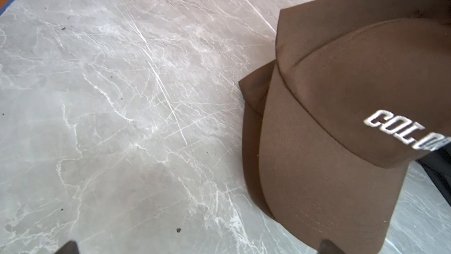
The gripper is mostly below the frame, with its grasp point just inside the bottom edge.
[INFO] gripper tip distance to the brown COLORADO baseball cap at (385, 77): 17.2 centimetres
